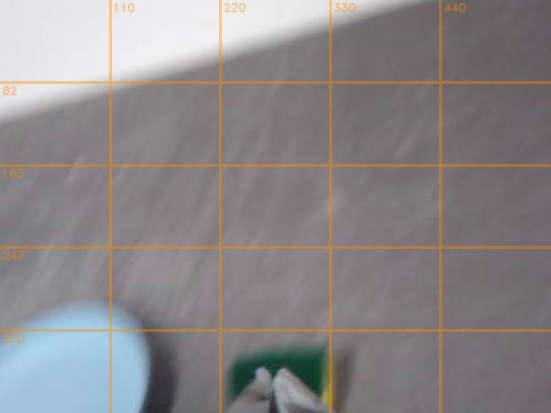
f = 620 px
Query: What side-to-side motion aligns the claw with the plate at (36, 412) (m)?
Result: 0.188 m left.
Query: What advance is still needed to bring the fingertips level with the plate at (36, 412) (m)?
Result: 0.307 m more.
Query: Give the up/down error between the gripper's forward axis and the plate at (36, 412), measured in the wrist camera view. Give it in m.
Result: Nudge it 0.212 m down.
